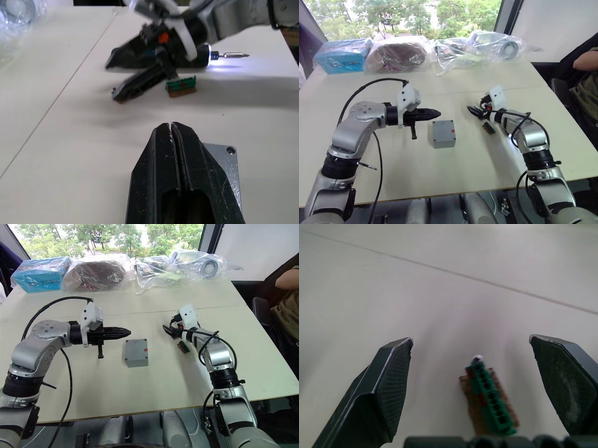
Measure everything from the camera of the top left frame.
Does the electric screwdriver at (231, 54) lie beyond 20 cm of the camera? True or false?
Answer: True.
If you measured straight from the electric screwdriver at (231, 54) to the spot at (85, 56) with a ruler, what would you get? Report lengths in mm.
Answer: About 293 mm, straight-line.
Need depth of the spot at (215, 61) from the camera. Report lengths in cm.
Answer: It's 36.4 cm away.
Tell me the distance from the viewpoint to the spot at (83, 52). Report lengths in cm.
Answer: Estimated at 42.5 cm.
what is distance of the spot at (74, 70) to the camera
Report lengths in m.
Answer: It's about 0.383 m away.
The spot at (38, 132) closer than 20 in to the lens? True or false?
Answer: True.
